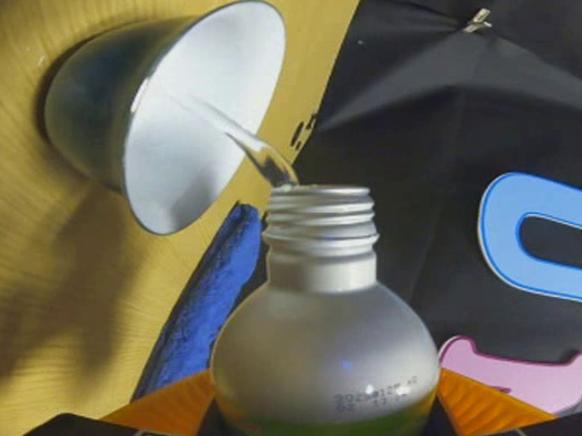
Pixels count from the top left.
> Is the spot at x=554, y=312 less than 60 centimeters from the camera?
Yes.
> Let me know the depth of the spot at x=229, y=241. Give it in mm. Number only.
302
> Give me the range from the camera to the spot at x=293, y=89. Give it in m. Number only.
0.381
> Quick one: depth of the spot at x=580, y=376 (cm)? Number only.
30.9
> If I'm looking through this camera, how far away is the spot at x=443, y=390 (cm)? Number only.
9.5
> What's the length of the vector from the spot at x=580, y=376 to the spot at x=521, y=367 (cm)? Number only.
14.3
